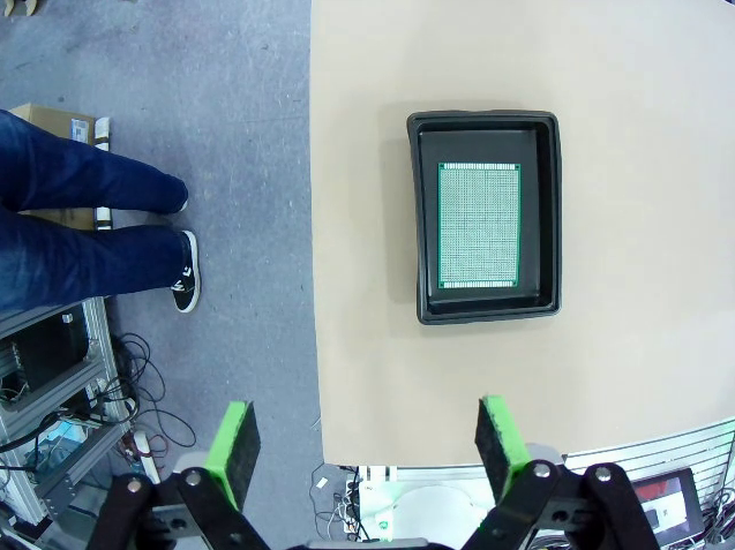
[INFO] camera-to-green BCB at column 479, row 224 distance: 38 centimeters
[INFO] camera-to-spot at column 292, row 377 distance: 139 centimeters
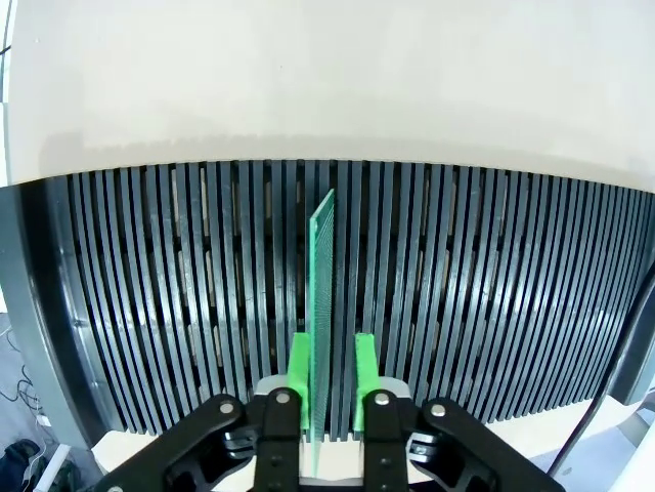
[INFO] camera-to-long black slotted rack at column 155, row 309 distance: 18 centimeters
[INFO] camera-to-spot at column 162, row 468 distance: 7 centimeters
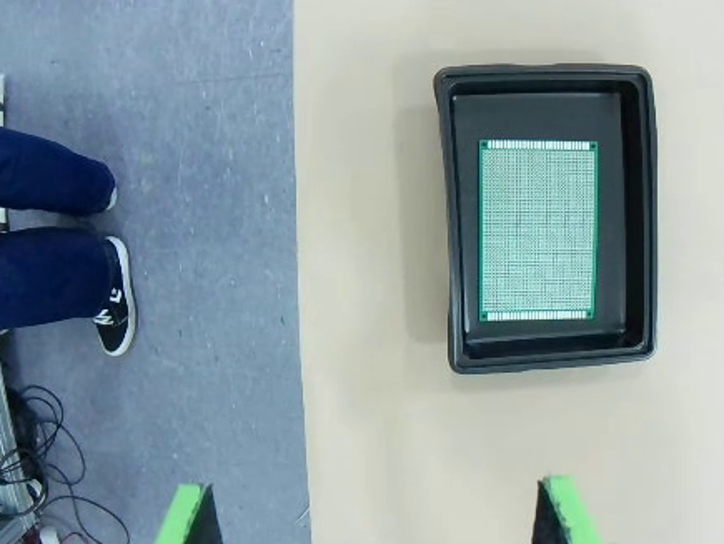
[INFO] camera-to-board at column 538, row 227 distance: 38 centimeters
[INFO] camera-to-spot at column 418, row 255 distance: 39 centimeters
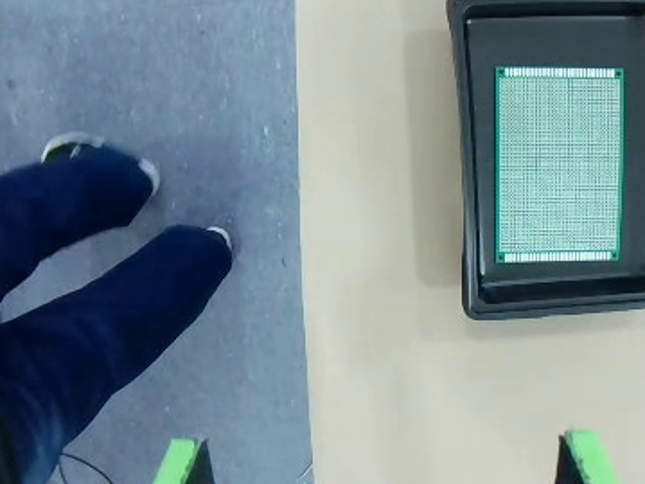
[INFO] camera-to-tray at column 574, row 301 distance: 37 centimeters
[INFO] camera-to-spot at column 234, row 63 distance: 126 centimeters
